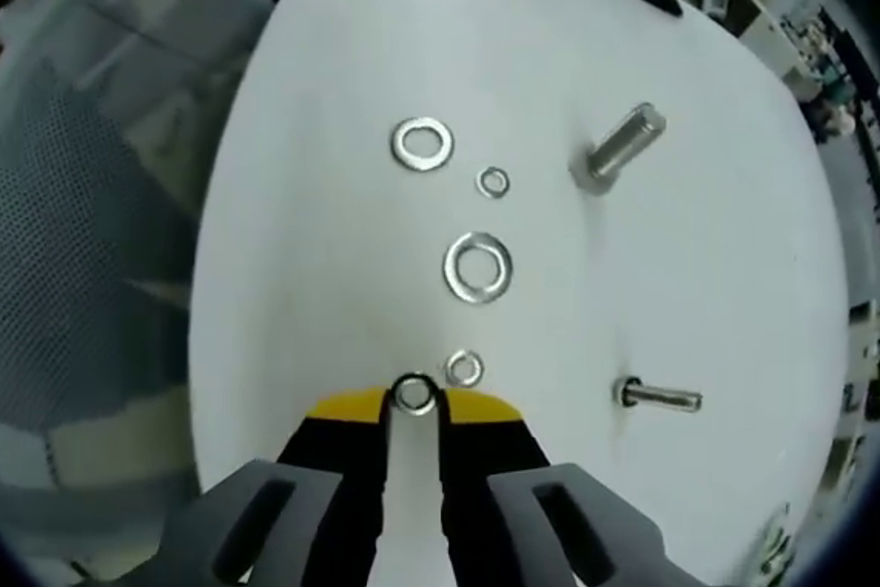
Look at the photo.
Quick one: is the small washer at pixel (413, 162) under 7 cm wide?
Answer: yes
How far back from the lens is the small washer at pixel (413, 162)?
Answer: 0.173 m or so.
